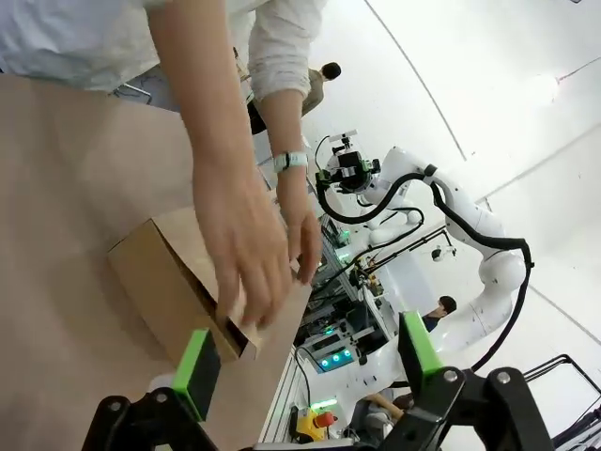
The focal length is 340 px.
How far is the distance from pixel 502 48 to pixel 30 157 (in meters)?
4.767

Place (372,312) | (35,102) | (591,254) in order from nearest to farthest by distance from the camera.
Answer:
(35,102) < (372,312) < (591,254)

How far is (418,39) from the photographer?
3.593 metres

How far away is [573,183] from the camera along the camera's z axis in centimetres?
353.0

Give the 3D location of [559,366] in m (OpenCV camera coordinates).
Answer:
(2.273, 1.198, 2.202)

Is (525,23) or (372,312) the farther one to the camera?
(525,23)

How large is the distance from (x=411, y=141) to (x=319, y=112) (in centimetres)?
117.9

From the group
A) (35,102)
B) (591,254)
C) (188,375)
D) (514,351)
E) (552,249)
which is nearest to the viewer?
(188,375)

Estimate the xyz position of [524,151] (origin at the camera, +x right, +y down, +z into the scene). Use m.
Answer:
(2.861, -1.008, 3.624)

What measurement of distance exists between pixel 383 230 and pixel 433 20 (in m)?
3.021

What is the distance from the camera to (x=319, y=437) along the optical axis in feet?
2.411

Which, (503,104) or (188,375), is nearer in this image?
(188,375)

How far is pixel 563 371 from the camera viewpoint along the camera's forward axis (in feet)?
6.960

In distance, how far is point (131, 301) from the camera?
1.173ft

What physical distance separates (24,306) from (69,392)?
0.083 meters

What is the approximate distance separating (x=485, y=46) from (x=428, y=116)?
126.4 cm

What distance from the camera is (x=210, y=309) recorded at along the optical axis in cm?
35.4

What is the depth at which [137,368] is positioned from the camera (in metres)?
0.313

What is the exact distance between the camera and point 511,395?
0.259ft

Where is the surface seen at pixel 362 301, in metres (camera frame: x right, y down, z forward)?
(0.479, 0.543, 2.556)

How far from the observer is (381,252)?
3.036 metres

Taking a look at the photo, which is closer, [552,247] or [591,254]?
[591,254]
